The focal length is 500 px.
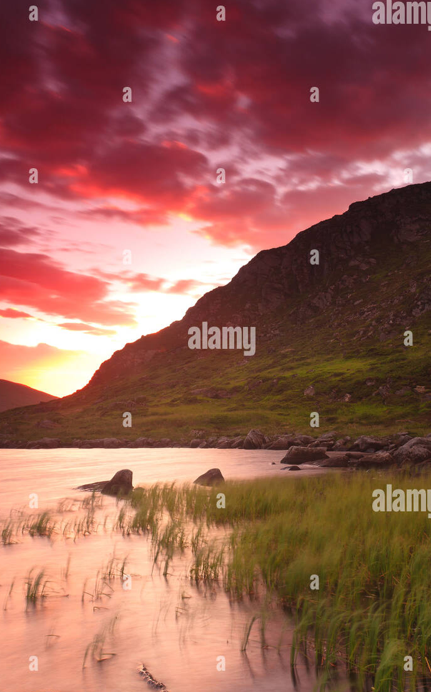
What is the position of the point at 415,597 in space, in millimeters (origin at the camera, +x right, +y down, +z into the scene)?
(3268, 4133, 7930)

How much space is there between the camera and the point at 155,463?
4983cm

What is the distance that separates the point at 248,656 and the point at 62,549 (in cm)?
876

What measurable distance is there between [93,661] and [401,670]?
4.35 metres

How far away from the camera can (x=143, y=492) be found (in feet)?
73.7

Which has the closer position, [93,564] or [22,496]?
[93,564]

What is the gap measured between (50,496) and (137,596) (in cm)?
1872

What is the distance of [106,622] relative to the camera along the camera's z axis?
28.3 ft

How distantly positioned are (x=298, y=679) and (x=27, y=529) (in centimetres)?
1344

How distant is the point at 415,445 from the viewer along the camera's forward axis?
121 ft

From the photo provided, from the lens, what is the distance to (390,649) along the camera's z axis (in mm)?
5805

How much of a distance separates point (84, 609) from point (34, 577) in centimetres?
260

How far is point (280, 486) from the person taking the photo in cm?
2068

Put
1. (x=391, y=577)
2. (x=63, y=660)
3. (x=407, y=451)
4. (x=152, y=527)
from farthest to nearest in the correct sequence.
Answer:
(x=407, y=451), (x=152, y=527), (x=391, y=577), (x=63, y=660)

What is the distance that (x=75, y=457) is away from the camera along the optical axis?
195ft

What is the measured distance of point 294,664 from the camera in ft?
22.2

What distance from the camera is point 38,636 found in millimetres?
8106

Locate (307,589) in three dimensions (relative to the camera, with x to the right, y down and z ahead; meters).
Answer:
(1.75, 4.68, 9.28)

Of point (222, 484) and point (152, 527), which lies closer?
point (152, 527)

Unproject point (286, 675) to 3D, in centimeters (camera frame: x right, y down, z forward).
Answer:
(96, 449, 656)

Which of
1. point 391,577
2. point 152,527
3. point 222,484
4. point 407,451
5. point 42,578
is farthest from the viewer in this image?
point 407,451

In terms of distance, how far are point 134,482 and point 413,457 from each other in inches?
762

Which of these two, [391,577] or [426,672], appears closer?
[426,672]
